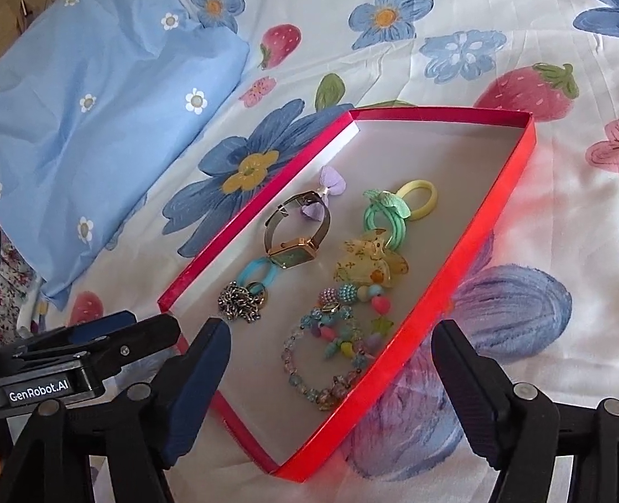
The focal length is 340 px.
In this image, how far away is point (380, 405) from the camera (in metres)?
0.157

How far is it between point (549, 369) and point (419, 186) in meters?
0.173

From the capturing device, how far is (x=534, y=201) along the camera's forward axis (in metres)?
0.186

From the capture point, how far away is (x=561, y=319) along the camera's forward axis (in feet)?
0.431

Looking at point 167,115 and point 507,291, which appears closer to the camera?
point 507,291

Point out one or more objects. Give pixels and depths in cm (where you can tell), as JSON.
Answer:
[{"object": "shallow red tray", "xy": [492, 208], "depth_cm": 18.1}, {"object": "yellow clip", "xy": [365, 263], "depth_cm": 20.4}, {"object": "silver chain", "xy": [240, 299]}, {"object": "beaded bracelet", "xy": [332, 347]}, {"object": "light blue pillow", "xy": [99, 102], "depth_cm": 61.4}, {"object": "gold watch", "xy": [296, 235]}]

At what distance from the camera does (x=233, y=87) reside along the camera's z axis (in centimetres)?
64.7

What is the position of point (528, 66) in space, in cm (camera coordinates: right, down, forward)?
(23.0, -19.3, 26.6)

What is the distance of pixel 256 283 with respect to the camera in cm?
26.7

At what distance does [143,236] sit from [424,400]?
437 mm

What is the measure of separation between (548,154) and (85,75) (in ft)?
2.880

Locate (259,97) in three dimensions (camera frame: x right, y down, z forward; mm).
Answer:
(-92, -272, 556)

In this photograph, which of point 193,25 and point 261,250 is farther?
point 193,25

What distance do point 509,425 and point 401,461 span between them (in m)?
0.082

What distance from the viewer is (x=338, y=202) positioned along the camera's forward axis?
0.298 metres

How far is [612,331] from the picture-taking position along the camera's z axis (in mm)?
111

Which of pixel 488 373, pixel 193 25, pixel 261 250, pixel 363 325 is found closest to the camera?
pixel 488 373

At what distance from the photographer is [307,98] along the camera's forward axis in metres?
0.470
